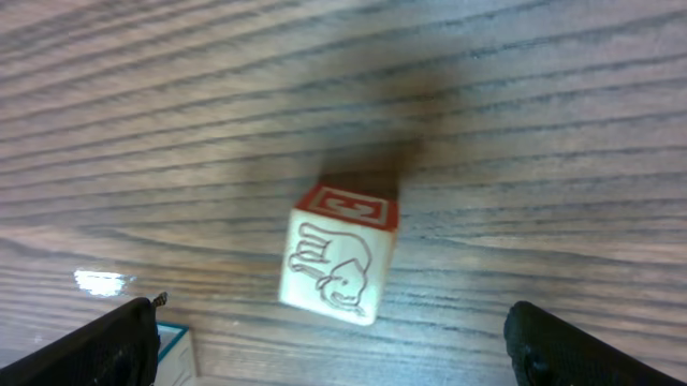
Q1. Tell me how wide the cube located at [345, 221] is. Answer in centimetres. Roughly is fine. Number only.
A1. 3

